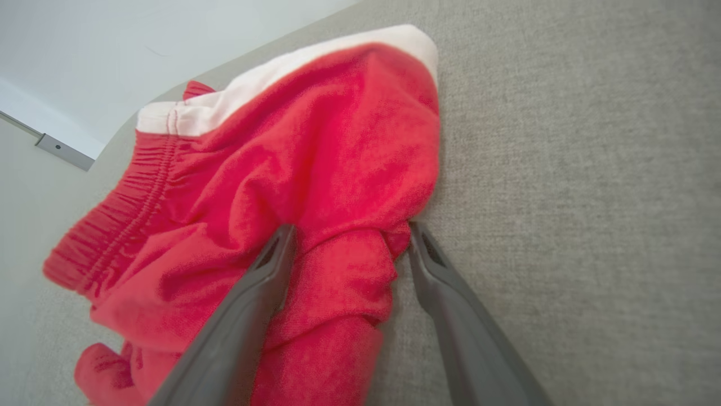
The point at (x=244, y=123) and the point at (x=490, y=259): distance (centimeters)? 10.8 cm or so.
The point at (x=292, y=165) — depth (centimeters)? Estimated at 10.1 cm.
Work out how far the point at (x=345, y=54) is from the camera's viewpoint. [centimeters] That's 10.1 cm.
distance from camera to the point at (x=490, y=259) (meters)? I'd estimate 0.090 m.
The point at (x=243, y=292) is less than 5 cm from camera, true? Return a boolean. False
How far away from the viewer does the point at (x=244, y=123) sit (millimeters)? Depth: 114 mm.
